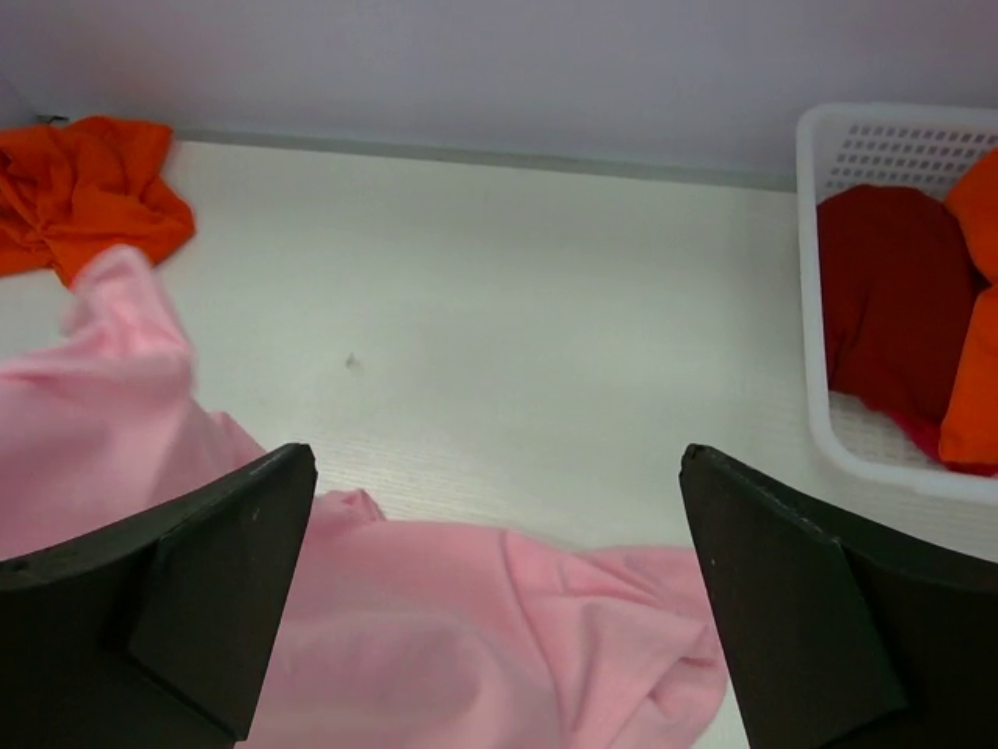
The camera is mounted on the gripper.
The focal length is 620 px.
The sideways correction needed to align the end effector with the pink cloth @ (532, 671) is 1.1 inches to the right.
